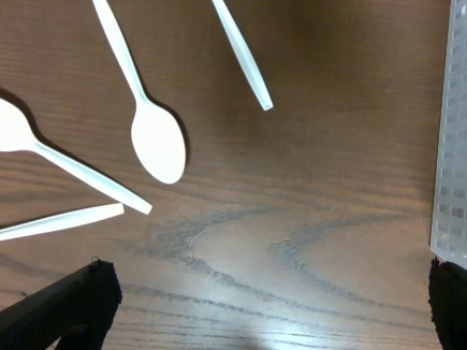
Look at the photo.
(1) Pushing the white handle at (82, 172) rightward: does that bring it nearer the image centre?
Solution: yes
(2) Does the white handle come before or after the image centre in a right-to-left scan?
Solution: after
